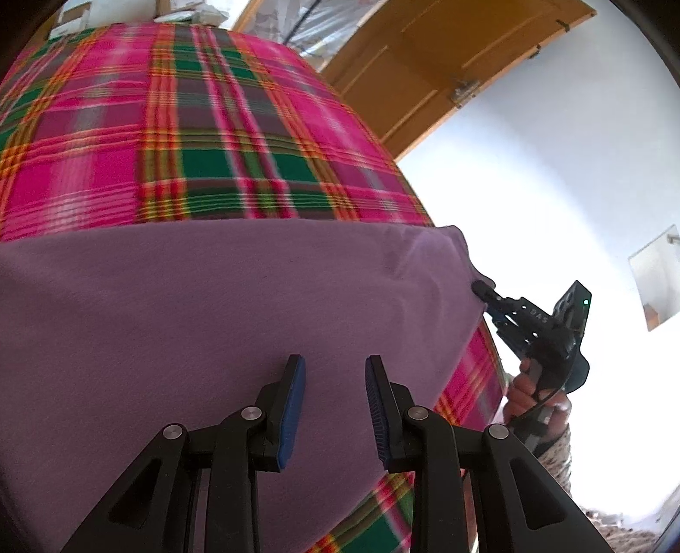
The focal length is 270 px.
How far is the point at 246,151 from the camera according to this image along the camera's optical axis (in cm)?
19.2

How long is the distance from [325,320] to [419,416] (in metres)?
0.087

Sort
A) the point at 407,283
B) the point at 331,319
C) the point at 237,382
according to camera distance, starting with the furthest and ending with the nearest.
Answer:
the point at 407,283
the point at 331,319
the point at 237,382

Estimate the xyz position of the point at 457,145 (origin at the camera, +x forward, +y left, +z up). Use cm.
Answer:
(127.8, -66.5, 75.7)

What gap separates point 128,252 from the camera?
0.096m

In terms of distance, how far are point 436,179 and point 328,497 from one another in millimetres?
1614

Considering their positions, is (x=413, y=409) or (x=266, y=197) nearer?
(x=413, y=409)

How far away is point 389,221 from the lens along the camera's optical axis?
263mm

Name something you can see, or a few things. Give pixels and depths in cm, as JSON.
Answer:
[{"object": "purple garment", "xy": [219, 308], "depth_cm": 11.7}, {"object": "plaid blanket", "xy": [176, 126], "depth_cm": 15.9}]

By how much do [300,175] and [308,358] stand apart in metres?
0.155

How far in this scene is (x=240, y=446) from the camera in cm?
5.9

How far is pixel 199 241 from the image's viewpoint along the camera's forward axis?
123mm

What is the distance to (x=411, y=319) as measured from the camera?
7.78 inches

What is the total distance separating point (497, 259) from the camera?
4.192 ft

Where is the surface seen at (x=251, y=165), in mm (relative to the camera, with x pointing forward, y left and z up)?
(188, 69, 88)

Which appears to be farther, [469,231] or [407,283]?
[469,231]

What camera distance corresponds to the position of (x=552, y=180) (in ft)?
3.078
